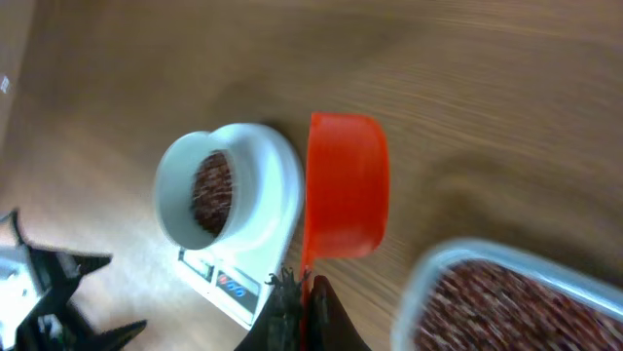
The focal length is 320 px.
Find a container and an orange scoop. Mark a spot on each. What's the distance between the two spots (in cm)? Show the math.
Container: at (587, 291), depth: about 17.6 cm
Orange scoop: at (347, 201), depth: about 9.6 cm
Offset across the image: about 15.6 cm
Depth offset = 17.6 - 9.6 = 8.0 cm
Total distance = sqrt(offset across the image^2 + depth offset^2) = sqrt(15.6^2 + 8.0^2) = 17.5 cm
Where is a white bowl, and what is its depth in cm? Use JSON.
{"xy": [185, 156], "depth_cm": 35.4}
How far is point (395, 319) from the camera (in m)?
0.294
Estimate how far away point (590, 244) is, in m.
0.229
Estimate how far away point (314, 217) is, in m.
0.095
